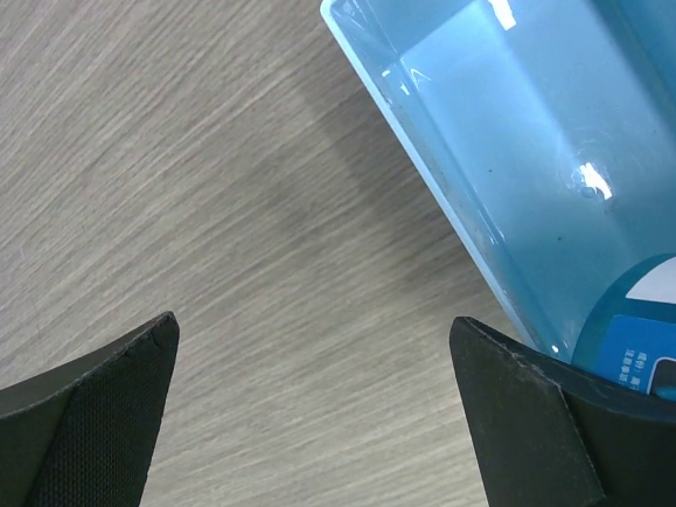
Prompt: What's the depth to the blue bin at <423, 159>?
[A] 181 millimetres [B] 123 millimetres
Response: A

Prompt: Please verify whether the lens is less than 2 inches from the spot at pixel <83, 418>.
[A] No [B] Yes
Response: A

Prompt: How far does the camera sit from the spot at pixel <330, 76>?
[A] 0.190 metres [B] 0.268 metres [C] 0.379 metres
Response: A

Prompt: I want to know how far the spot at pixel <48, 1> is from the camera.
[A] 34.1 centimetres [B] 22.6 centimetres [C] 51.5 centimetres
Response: B

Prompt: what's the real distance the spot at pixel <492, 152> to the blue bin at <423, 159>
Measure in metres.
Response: 0.026 metres

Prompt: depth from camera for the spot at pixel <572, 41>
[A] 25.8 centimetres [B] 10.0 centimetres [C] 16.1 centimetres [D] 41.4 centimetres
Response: C

